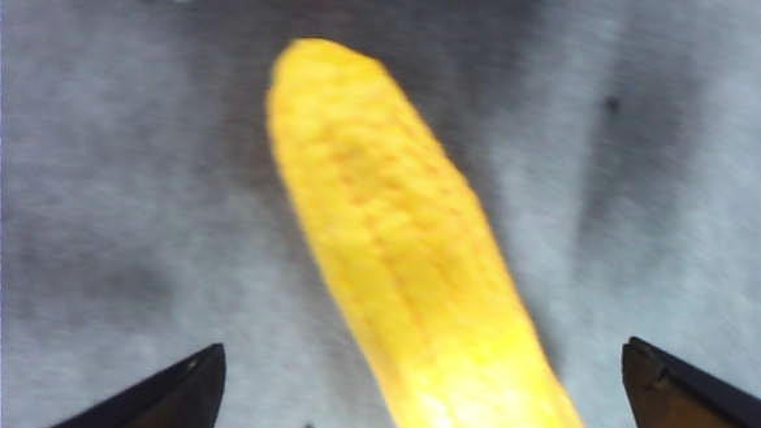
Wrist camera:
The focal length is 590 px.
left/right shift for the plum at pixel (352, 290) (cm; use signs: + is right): Not in frame.
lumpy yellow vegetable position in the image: (429, 358)
